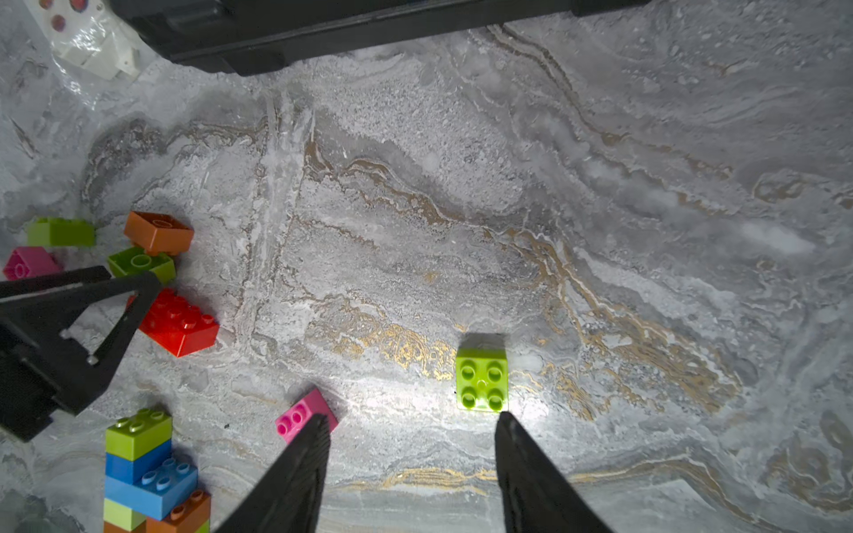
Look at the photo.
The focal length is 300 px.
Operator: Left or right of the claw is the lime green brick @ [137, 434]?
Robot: Left for the lime green brick @ [137, 434].
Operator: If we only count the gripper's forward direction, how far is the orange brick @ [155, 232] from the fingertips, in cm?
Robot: About 15.2 cm along the axis.
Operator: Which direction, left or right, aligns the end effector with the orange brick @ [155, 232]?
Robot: Left, no doubt.
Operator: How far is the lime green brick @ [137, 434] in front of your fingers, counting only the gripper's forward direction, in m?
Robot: It's 0.097 m.
